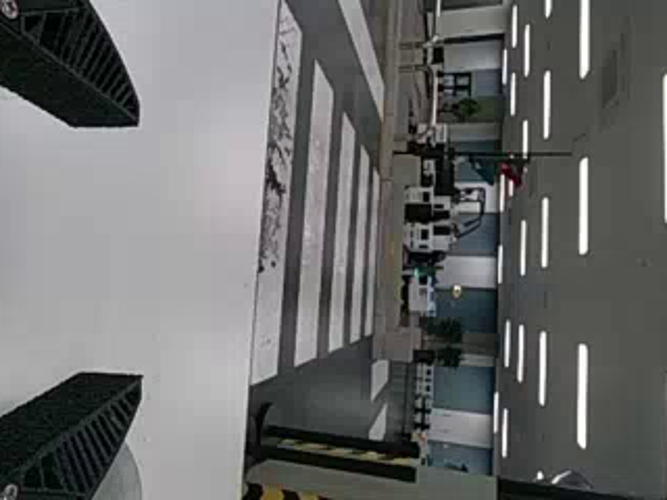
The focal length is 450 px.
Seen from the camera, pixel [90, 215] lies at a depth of 32 cm.
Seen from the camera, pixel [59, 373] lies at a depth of 29 cm.
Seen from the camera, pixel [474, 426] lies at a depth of 1365 cm.
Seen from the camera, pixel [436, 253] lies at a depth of 1047 cm.
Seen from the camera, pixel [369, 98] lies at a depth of 558 cm.
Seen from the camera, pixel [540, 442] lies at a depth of 793 cm.
